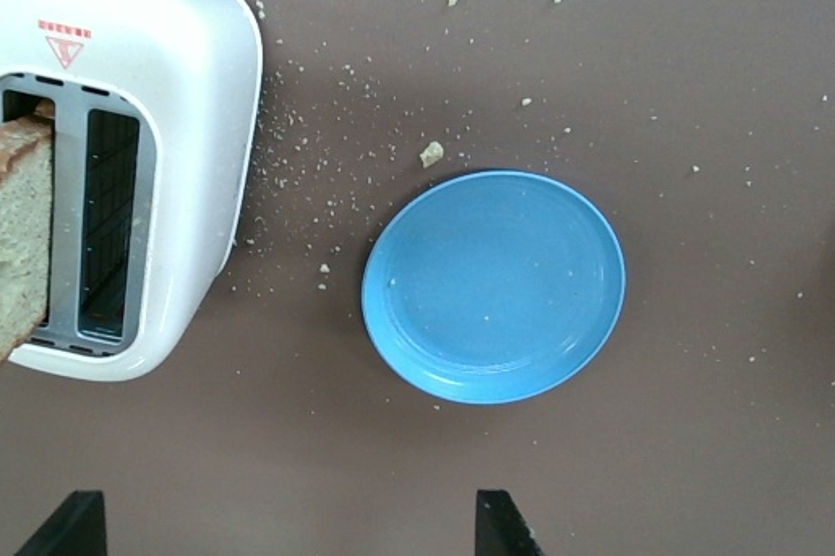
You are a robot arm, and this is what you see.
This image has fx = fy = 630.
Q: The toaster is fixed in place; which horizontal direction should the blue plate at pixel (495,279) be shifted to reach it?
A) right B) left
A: B
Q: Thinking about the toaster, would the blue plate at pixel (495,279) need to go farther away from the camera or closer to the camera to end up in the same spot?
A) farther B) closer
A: B
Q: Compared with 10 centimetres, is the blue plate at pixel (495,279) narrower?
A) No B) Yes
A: A
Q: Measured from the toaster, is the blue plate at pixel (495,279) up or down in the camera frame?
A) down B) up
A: A
